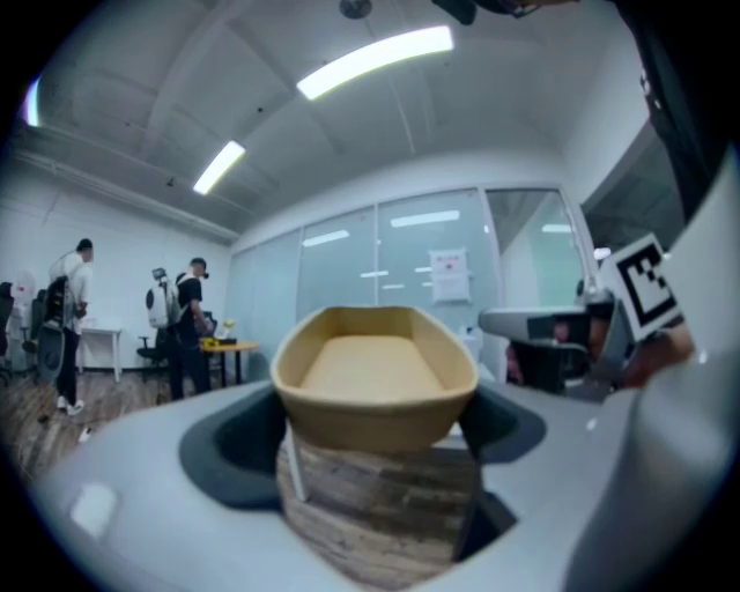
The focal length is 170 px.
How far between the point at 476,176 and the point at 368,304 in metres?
1.73

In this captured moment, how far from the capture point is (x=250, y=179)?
2.40m

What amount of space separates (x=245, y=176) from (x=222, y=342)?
2773 millimetres

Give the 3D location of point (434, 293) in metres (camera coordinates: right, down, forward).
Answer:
(0.534, -0.025, 1.436)

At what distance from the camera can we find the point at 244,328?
7.871 ft

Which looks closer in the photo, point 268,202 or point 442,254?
point 442,254

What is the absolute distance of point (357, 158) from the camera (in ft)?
6.62

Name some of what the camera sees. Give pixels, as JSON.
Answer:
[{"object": "container", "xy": [376, 376]}]

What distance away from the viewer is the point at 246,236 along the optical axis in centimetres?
273.7

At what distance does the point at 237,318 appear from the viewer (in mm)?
2513

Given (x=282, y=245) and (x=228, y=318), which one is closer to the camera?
(x=282, y=245)

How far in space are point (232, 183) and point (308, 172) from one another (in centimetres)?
148.3

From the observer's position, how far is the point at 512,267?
1257 millimetres

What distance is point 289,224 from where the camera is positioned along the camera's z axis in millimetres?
2277

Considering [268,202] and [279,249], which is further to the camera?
[268,202]

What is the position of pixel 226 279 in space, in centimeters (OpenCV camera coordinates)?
(-286.0, -33.1, 284.8)

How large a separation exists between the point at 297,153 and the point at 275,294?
2168mm

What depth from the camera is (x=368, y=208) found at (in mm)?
1816
